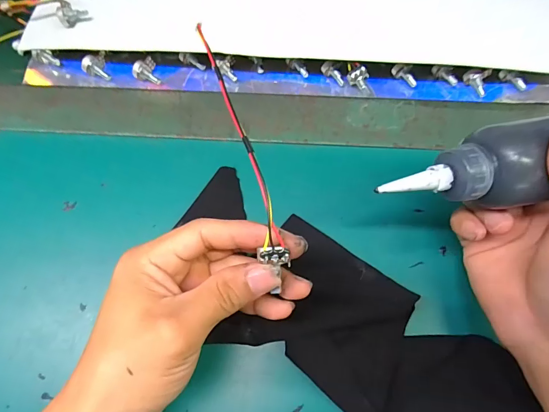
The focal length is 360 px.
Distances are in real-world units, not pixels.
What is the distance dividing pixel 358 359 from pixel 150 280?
0.142m

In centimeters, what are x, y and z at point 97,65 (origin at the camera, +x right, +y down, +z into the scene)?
(-16.3, -13.0, 33.6)

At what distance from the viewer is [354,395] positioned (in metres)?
0.228

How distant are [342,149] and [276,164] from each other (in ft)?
0.183

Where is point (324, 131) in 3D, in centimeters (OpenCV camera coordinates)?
(4.2, -6.3, 30.6)

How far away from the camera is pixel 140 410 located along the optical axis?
0.534ft

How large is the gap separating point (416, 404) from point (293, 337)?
3.34 inches

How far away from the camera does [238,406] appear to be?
0.948 ft

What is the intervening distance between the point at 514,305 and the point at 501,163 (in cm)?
8.3

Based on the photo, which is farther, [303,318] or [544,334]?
[303,318]

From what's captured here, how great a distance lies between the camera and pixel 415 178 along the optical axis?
19.5 cm

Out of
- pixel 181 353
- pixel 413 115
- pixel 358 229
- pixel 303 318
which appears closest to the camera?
pixel 181 353

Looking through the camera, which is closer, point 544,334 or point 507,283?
point 544,334

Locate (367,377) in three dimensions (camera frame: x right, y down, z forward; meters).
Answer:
(0.058, 0.108, 0.229)

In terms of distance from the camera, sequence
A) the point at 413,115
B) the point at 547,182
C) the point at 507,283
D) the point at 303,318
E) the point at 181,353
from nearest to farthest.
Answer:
the point at 181,353
the point at 547,182
the point at 507,283
the point at 303,318
the point at 413,115

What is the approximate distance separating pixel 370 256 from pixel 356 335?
62 millimetres

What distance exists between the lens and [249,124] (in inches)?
12.25

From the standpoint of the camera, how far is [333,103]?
0.317 meters

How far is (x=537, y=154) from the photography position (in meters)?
0.188

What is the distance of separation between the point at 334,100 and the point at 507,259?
0.594 ft

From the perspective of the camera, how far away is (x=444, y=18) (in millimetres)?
357

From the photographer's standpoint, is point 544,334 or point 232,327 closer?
point 544,334

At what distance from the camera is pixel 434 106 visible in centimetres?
31.4
